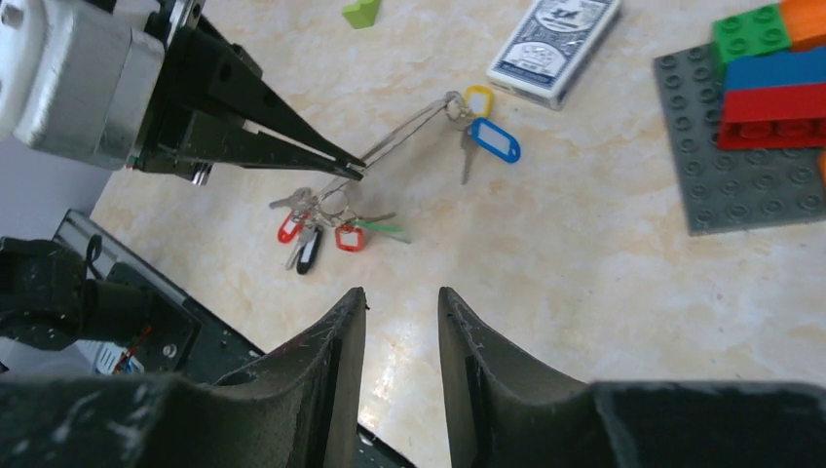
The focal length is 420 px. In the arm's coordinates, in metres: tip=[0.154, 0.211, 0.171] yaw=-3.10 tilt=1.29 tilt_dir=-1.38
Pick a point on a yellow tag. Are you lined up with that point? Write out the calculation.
Yellow tag: at (477, 95)
Where the gripper would land if lowered vertically: (518, 346)
Offset right in the picture: about -0.011 m
Offset up in the picture: about 0.206 m
Picture right, in the arm's axes = (cos(yaw), sin(yaw)) = (cos(-3.10), sin(-3.10)) = (-0.999, -0.042)
Picture up, in the arm's axes = (-sin(yaw), cos(yaw)) = (0.042, -0.999)
Move = offset right * picture right + offset up * picture up = -0.011 * (-0.999, -0.042) + 0.206 * (0.042, -0.999) = (0.020, -0.205) m
Goal = tip + move = (0.154, 0.211) + (0.020, -0.205) = (0.174, 0.006) m
Distance to move = sqrt(0.020^2 + (-0.205)^2) = 0.206 m
Lined up (within 0.02 m)? 0.206 >= 0.02, so no
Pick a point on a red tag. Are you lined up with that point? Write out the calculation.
Red tag: at (348, 234)
Where the gripper would land if lowered vertically: (518, 346)
Offset right in the picture: about -0.139 m
Offset up in the picture: about 0.104 m
Picture right, in the arm's axes = (cos(yaw), sin(yaw)) = (cos(-3.10), sin(-3.10)) = (-0.999, -0.042)
Picture up, in the arm's axes = (-sin(yaw), cos(yaw)) = (0.042, -0.999)
Move = offset right * picture right + offset up * picture up = -0.139 * (-0.999, -0.042) + 0.104 * (0.042, -0.999) = (0.143, -0.098) m
Goal = tip + move = (0.154, 0.211) + (0.143, -0.098) = (0.297, 0.113) m
Distance to move = sqrt(0.143^2 + (-0.098)^2) = 0.173 m
Lined up (within 0.02 m)? 0.173 >= 0.02, so no
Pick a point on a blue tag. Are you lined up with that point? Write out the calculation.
Blue tag: at (491, 136)
Where the gripper would land if lowered vertically: (518, 346)
Offset right in the picture: about -0.002 m
Offset up in the picture: about 0.158 m
Picture right, in the arm's axes = (cos(yaw), sin(yaw)) = (cos(-3.10), sin(-3.10)) = (-0.999, -0.042)
Picture up, in the arm's axes = (-sin(yaw), cos(yaw)) = (0.042, -0.999)
Move = offset right * picture right + offset up * picture up = -0.002 * (-0.999, -0.042) + 0.158 * (0.042, -0.999) = (0.009, -0.158) m
Goal = tip + move = (0.154, 0.211) + (0.009, -0.158) = (0.163, 0.053) m
Distance to move = sqrt(0.009^2 + (-0.158)^2) = 0.158 m
Lined up (within 0.02 m)? 0.158 >= 0.02, so no
